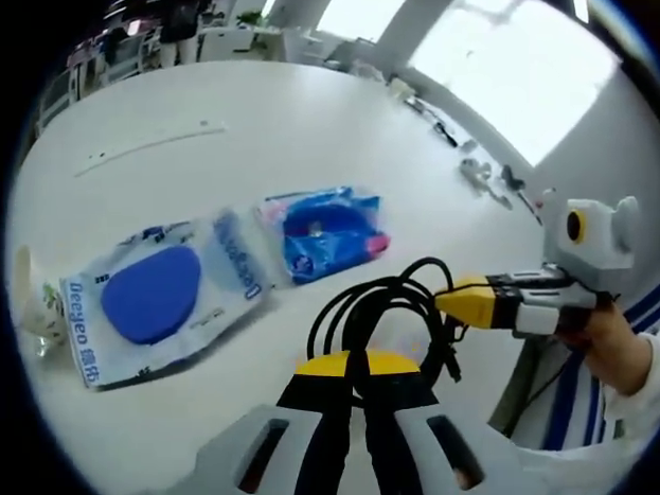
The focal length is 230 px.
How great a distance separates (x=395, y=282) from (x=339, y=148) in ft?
0.97

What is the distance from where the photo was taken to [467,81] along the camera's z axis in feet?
4.65

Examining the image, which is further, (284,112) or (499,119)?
(499,119)

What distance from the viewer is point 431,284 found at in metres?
0.27

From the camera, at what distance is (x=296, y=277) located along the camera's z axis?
0.20 m

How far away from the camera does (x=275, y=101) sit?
419 millimetres

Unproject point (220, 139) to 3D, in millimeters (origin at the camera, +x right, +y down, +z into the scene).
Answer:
(-171, -166, 289)

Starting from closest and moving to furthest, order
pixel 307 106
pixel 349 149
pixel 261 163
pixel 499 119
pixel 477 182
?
pixel 261 163, pixel 349 149, pixel 307 106, pixel 477 182, pixel 499 119

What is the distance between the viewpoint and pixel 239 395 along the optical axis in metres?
0.14

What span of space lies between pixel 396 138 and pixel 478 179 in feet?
0.99

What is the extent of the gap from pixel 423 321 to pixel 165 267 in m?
0.27

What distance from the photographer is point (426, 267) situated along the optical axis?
284 millimetres

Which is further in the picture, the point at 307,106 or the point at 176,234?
the point at 307,106

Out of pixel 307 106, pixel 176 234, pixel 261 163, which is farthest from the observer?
pixel 307 106

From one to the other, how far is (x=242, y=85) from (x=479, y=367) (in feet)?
2.45

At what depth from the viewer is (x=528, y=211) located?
2.746 feet

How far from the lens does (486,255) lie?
1.223 feet

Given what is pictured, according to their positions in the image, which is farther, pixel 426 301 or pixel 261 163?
pixel 261 163

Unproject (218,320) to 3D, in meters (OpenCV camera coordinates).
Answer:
(-0.087, 0.055, 0.153)

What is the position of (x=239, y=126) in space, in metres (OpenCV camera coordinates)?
(-0.157, -0.206, 0.323)

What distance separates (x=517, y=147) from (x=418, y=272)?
2085 mm

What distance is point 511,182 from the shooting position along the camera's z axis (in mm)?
868

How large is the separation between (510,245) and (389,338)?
500mm
